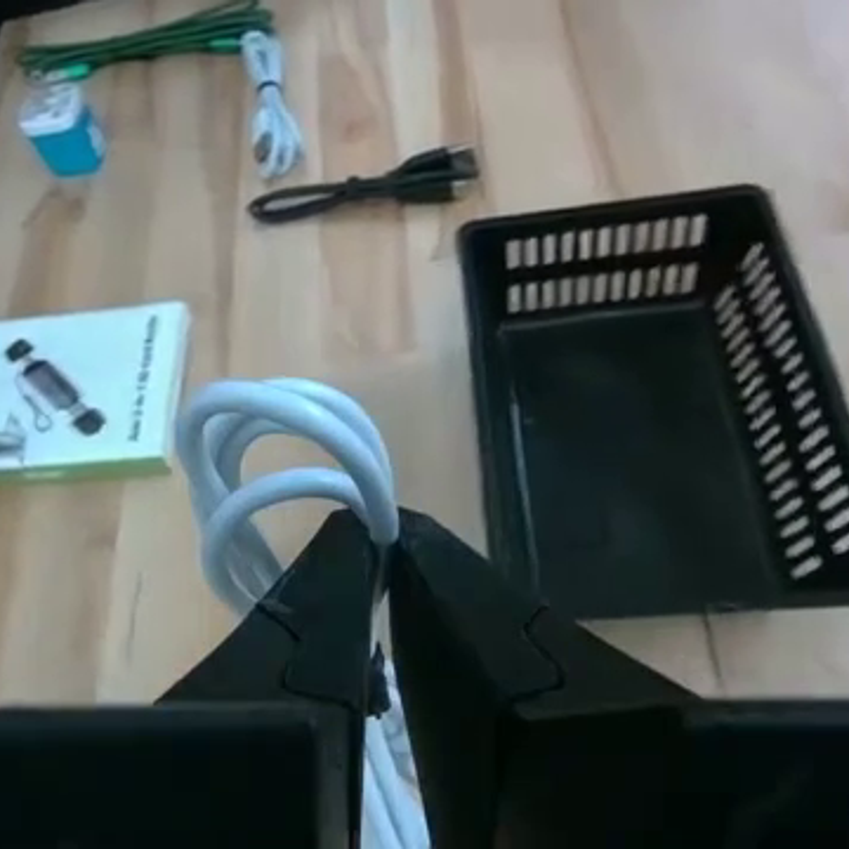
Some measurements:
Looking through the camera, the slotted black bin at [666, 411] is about 11.7in away.
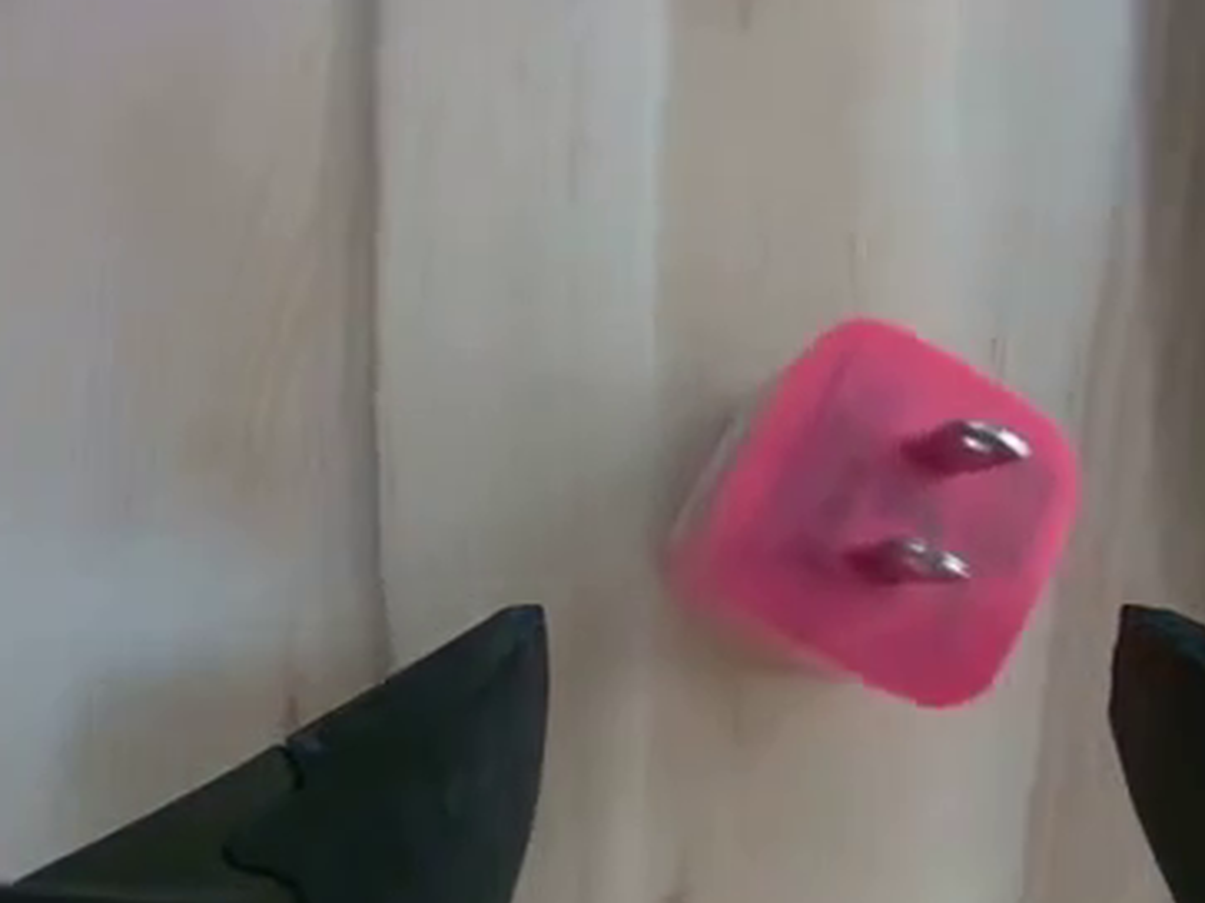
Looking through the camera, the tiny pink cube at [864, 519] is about 4.3in away.
